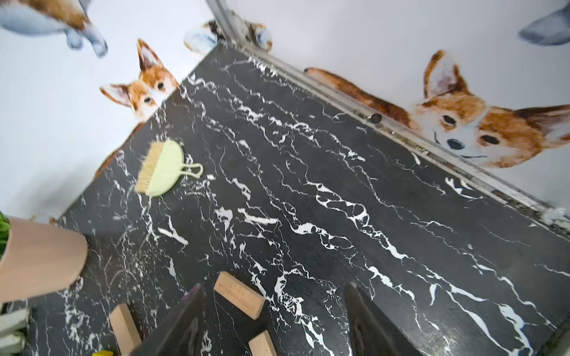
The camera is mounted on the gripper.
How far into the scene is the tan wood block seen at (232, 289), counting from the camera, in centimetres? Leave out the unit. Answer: 28.5
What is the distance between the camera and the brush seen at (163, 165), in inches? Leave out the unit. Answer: 16.6
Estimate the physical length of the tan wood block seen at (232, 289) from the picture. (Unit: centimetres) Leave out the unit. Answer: 7.7
